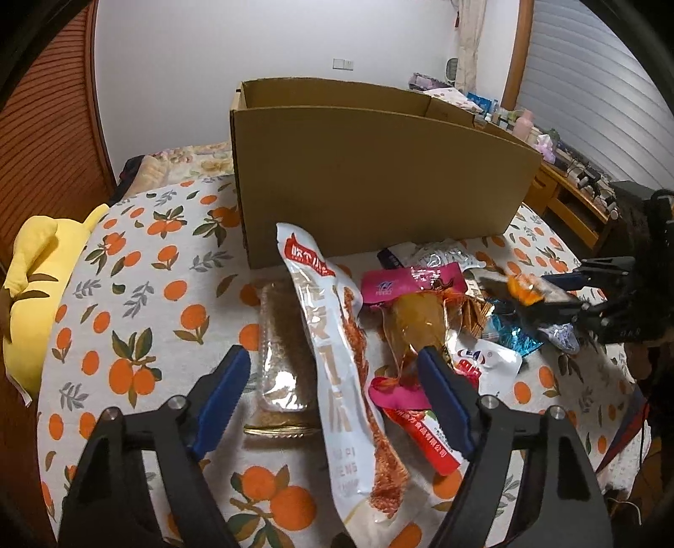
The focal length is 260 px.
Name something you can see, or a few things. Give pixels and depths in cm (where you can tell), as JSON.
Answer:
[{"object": "red label", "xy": [304, 254], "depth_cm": 14.6}, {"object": "pink-wrapped brown snack", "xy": [421, 321], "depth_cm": 14.0}, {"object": "yellow plush", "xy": [38, 287]}, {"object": "wooden dresser", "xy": [581, 198]}, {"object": "orange-print tablecloth", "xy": [139, 295], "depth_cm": 16.7}, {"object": "red-and-white pouch", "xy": [430, 439], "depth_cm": 11.4}]

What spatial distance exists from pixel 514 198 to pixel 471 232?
0.069 metres

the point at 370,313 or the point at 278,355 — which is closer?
the point at 278,355

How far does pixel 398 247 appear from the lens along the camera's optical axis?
22.8cm

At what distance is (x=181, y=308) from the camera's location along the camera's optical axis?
0.166 m

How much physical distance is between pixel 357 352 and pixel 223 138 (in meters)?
2.093

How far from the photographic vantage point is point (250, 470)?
104 millimetres

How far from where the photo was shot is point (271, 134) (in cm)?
12.3

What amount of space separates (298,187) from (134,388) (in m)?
0.171

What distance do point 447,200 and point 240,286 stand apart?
0.614 feet

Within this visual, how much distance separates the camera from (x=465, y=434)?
6.1 cm

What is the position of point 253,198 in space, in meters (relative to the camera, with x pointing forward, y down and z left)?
(0.152, -0.051, 0.051)

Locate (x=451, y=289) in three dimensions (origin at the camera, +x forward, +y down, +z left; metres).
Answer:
(0.171, 0.007, -0.083)

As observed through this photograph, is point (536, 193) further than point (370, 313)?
Yes

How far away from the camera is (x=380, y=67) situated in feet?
5.133

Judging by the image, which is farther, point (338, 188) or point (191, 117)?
point (191, 117)

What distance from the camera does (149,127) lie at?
1299mm

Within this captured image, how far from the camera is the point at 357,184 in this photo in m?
0.167
